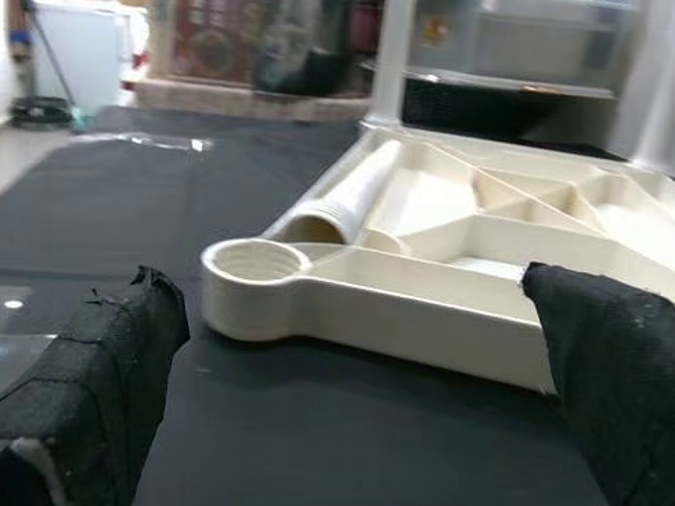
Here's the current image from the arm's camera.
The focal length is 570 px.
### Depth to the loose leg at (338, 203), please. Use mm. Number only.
359

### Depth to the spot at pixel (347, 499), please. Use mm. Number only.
203

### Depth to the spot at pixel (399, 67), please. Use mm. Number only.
741

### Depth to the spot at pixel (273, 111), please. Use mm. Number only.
1178

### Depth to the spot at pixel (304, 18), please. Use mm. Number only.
1142

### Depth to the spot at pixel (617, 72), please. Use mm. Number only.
925

